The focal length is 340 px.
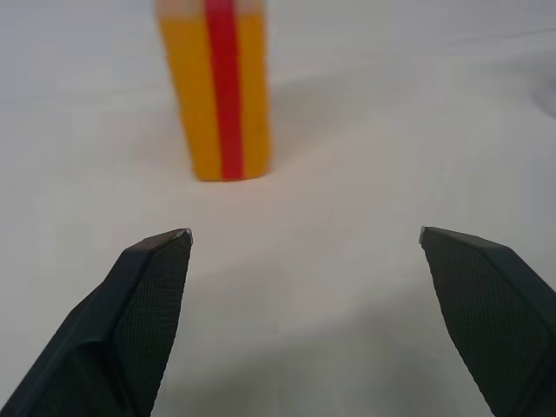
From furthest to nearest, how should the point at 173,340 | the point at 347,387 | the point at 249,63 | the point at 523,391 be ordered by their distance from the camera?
the point at 249,63
the point at 347,387
the point at 173,340
the point at 523,391

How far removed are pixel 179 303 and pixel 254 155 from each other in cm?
10.4

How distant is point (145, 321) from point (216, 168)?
0.394 feet

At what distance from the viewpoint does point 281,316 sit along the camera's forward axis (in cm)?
12.9

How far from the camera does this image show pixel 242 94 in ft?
0.505

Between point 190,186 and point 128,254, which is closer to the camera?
point 128,254

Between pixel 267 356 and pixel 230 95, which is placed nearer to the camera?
pixel 267 356

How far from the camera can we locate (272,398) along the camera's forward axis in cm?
10.9

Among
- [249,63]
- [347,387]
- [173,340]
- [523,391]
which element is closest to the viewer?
[523,391]

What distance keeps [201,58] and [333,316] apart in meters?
0.116

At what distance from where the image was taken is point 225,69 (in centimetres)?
14.5

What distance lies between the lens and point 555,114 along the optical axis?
22.9cm

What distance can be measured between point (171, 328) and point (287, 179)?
118 millimetres

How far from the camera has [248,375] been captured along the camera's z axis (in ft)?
0.364

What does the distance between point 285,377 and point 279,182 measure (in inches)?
3.98

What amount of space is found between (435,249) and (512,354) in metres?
0.035

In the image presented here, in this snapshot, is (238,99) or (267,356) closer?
(267,356)

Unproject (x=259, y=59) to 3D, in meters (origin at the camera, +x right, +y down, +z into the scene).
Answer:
(-0.008, -0.065, 0.145)

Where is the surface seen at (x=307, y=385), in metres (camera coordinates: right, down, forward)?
(0.009, 0.059, 0.114)

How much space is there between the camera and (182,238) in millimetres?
94

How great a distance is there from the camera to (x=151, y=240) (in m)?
0.085

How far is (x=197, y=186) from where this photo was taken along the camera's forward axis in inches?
7.20

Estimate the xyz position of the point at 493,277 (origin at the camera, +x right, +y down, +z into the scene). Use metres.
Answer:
(0.045, 0.014, 0.071)
